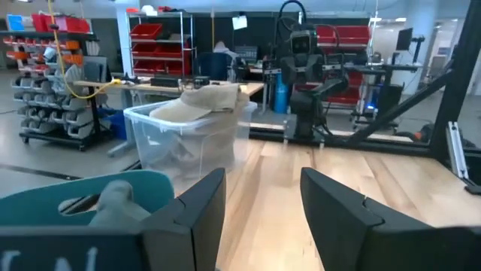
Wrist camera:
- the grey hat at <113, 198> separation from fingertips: 15.8 centimetres
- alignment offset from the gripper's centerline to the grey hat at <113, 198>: 12.1 centimetres to the left; 6.3 centimetres down
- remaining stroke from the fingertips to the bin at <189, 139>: 30.1 centimetres
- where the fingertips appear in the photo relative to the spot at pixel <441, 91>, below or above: below
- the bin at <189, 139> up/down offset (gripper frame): 9.2 centimetres down
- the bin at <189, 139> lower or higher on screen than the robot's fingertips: higher
